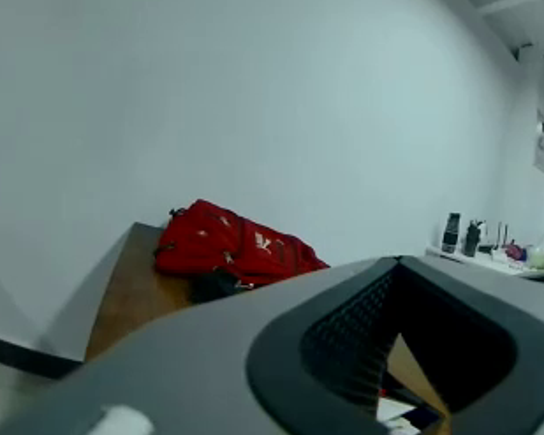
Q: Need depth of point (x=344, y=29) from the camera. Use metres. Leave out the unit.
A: 1.007
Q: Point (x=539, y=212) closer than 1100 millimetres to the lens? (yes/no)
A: No.
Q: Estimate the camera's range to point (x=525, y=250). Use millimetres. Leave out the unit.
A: 1222
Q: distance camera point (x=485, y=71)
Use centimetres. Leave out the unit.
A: 140.0
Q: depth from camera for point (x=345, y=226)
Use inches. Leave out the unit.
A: 49.9
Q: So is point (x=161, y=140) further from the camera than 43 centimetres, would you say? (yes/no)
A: Yes.
